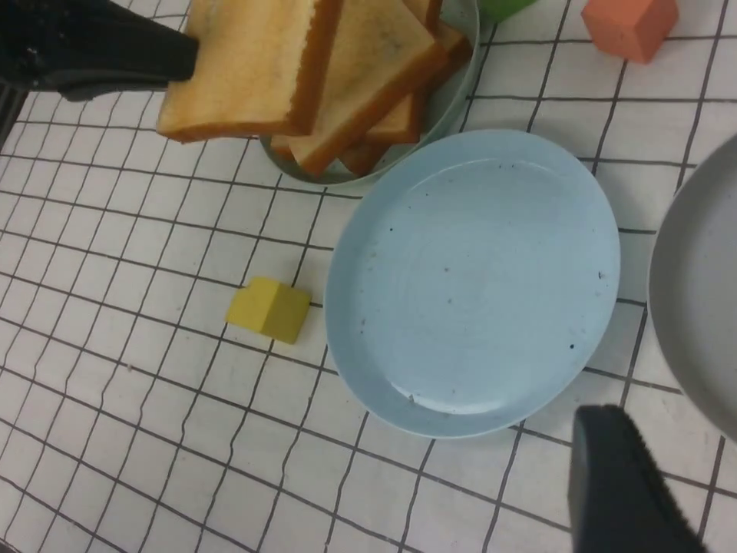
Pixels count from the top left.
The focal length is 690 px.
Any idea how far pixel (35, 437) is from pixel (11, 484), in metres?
0.042
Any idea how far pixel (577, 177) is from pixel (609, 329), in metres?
0.089
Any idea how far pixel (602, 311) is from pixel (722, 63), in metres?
0.156
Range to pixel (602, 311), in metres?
0.363
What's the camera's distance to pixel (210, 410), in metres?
0.503
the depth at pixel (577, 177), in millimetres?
389
